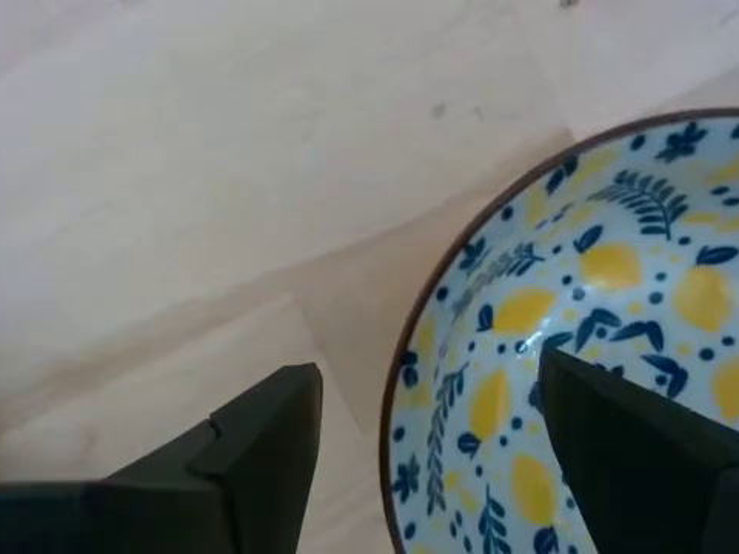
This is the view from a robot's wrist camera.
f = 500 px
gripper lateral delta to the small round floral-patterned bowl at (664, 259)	Right: 3in.
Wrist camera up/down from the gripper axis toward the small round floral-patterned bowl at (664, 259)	Up.
